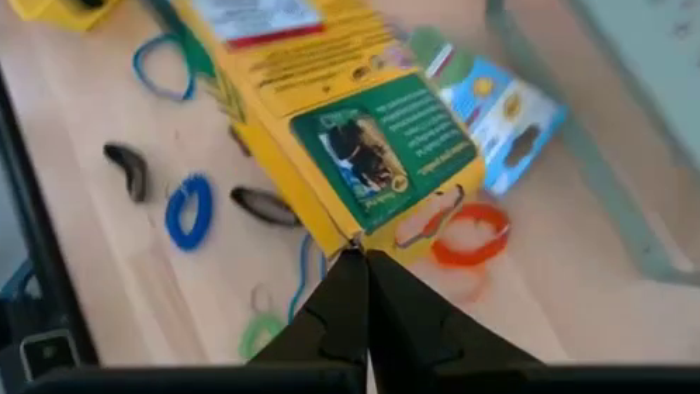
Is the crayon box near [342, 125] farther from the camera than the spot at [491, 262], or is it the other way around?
The spot at [491, 262].
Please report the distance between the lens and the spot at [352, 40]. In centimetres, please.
Approximately 13.3 cm.
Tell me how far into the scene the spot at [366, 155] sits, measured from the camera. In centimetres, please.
Approximately 11.7 cm.
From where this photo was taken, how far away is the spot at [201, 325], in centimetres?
Approximately 35.3 cm.
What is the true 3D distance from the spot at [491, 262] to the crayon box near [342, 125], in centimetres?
Approximately 23.4 cm.
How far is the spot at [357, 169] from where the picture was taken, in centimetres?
Approximately 11.4 cm.
